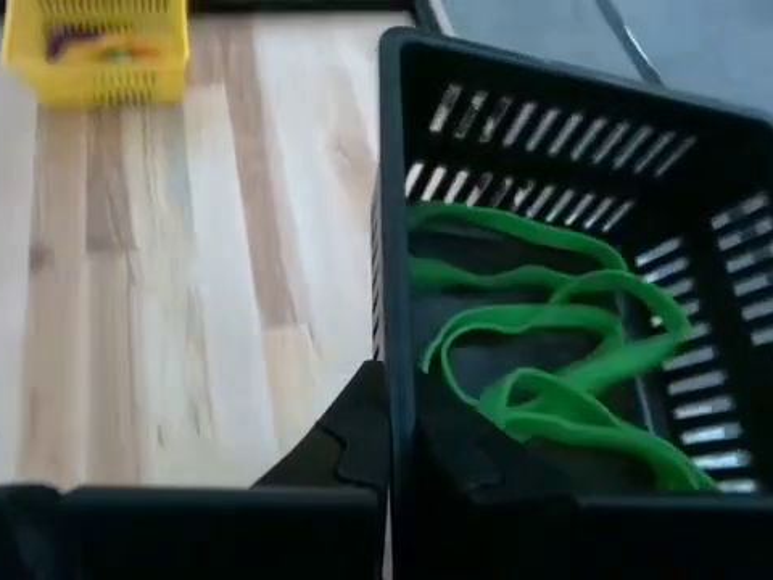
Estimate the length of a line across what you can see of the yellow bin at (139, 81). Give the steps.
True span ≈ 16.7 cm
Edge pixels: (2, 53), (187, 53)
Apparent span = 187 - 2 = 185 px
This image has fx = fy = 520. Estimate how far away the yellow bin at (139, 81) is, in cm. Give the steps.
Distance from the camera = focal length × true span / apparent span = 520 × 16.7 / 185 = 46.9 cm
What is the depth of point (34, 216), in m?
0.435
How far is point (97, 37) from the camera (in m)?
0.521
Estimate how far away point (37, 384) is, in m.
0.377
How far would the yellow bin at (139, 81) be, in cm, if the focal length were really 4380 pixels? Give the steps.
Distance from the camera = focal length × true span / apparent span = 4380 × 16.7 / 185 = 395.4 cm
